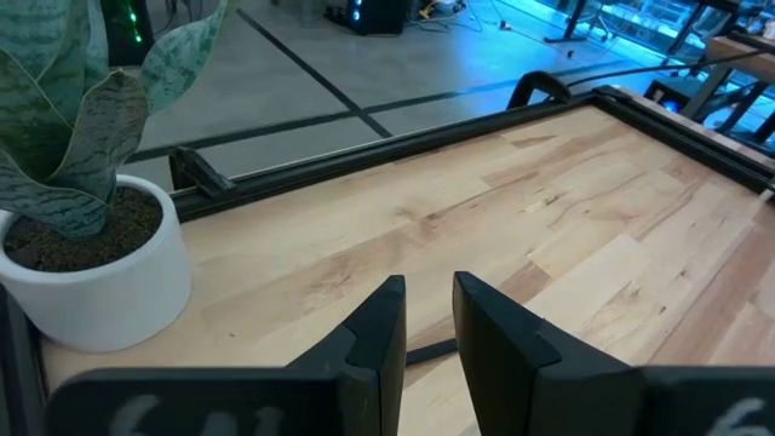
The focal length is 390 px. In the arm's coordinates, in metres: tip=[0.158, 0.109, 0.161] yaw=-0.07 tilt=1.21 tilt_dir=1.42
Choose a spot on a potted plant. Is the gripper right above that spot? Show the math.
Potted plant: at (95, 270)
Spot straight below the gripper: below the image
Error right in the image ≈ -0.151 m
Error up in the image ≈ 0.071 m
Image right, in the arm's axes = (cos(yaw), sin(yaw)) = (cos(-0.07), sin(-0.07)) = (0.998, -0.070)
Image up, in the arm's axes = (-sin(yaw), cos(yaw)) = (0.070, 0.998)
Move = error right × image right + error up × image up = -0.151 × (0.998, -0.070) + 0.071 × (0.070, 0.998) = (-0.146, 0.081) m
New position = tip + move = (0.158, 0.109) + (-0.146, 0.081) = (0.012, 0.190) m
Distance to move = √((-0.146)² + 0.081²) = 0.167 m
Lined up (within 0.02 m)? 0.167 ≥ 0.02, so no
